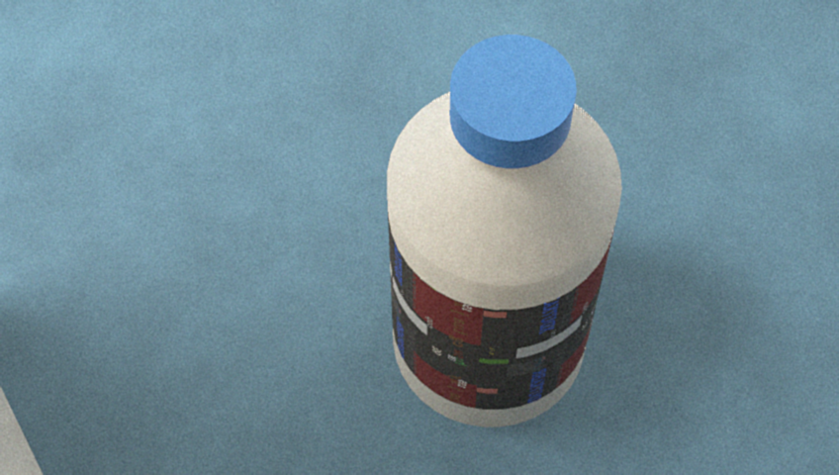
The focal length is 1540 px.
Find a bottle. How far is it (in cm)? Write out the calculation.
Position in the image: (499, 235)
Endpoints: (389, 230), (613, 230)
Span in the image = 613 - 389 = 224 px
Real span ≈ 5.9 cm
Distance from the camera = focal length * real span / span in the image = 1540 * 5.9 / 224 = 40.6 cm
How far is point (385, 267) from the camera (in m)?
0.509
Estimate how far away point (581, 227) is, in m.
0.391
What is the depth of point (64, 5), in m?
0.557
